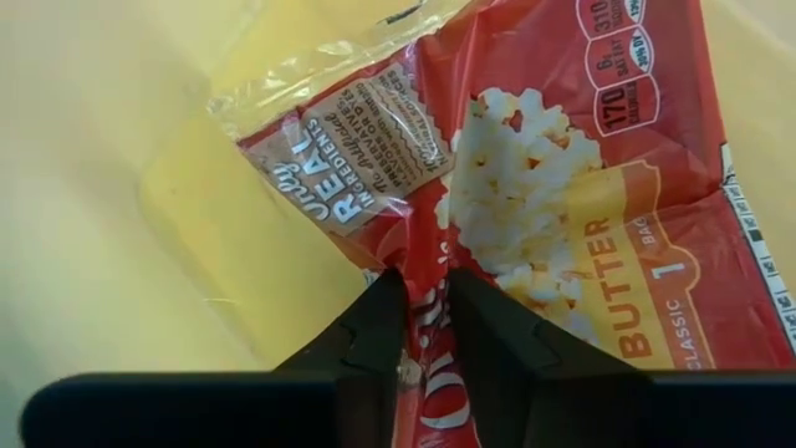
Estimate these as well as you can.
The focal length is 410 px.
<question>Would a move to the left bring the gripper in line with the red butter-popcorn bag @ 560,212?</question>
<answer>No.</answer>
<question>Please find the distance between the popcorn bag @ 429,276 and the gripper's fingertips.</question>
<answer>0.019 m.</answer>
